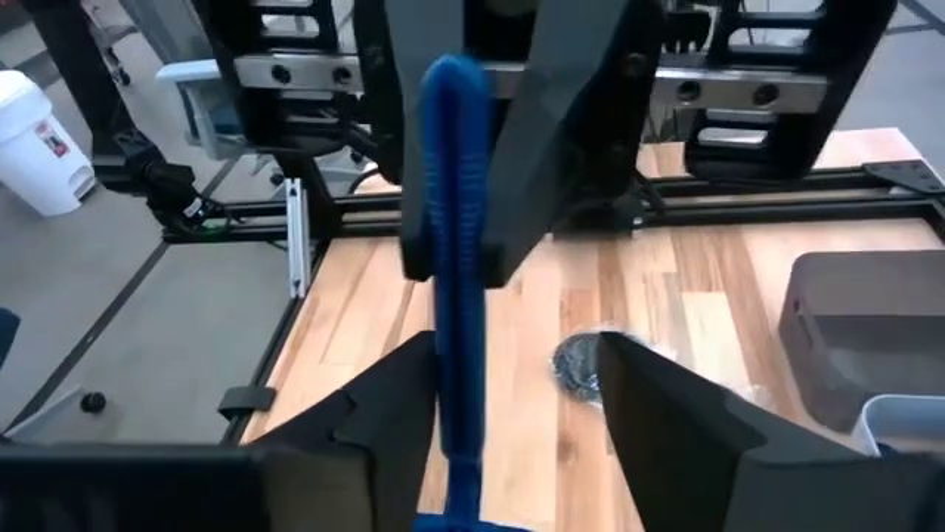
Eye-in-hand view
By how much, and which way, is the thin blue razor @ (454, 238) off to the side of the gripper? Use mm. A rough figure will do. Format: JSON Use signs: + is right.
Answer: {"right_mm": -14}
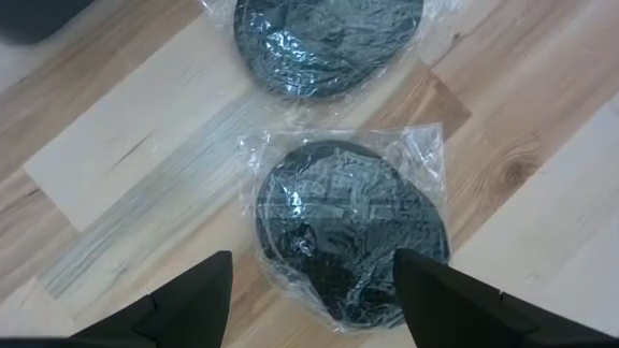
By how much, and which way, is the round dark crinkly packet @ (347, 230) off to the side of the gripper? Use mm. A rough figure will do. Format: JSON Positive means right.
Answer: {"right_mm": 20}
